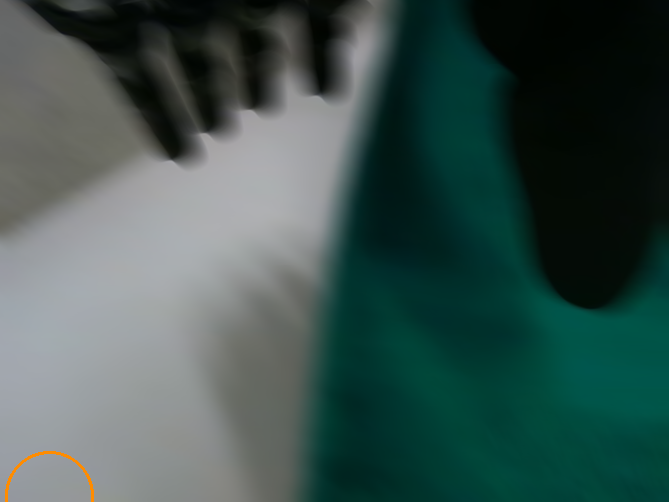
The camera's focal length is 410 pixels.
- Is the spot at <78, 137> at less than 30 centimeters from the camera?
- no
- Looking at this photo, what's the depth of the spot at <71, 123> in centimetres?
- It's roughly 50.5 centimeters from the lens.
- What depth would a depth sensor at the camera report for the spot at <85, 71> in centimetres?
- It's 49.2 centimeters away.
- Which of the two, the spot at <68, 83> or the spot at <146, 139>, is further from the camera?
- The spot at <146, 139> is the more distant one.
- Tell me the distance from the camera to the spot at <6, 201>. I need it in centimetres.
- Approximately 50.0 centimeters.
